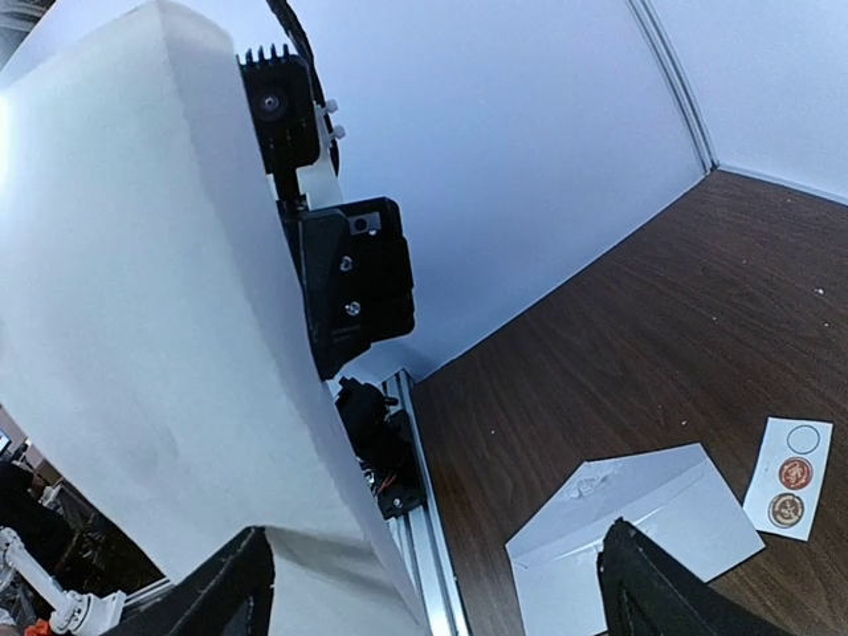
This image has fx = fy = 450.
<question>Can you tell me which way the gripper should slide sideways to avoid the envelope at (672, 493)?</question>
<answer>Left</answer>
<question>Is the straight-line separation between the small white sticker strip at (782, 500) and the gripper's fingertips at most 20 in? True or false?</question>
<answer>True</answer>
